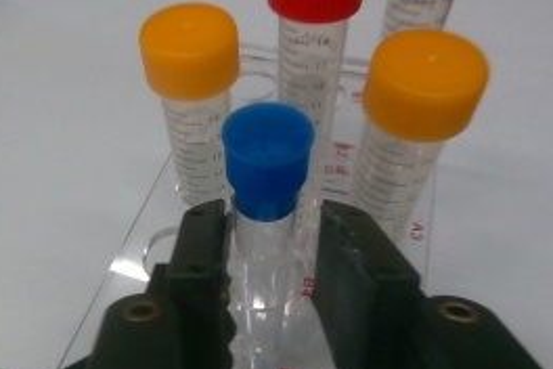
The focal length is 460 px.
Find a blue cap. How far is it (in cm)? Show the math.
Location: (267, 128)
Opposite edges: (268, 103), (268, 221)
Apparent size = 221 - 103 = 118 px
Actual size ≈ 1.9 cm
Depth = focal length · actual size / apparent size = 460 · 1.9 / 118 = 7.4 cm
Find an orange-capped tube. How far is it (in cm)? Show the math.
Location: (426, 76)
Opposite edges: (362, 206), (449, 34)
Apparent size = √((449 - 362)² + (206 - 34)²) = 193 px
Actual size ≈ 3.6 cm
Depth = focal length · actual size / apparent size = 460 · 3.6 / 193 = 8.6 cm
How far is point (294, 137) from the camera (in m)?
0.067
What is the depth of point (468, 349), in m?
0.061
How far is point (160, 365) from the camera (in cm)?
5.8
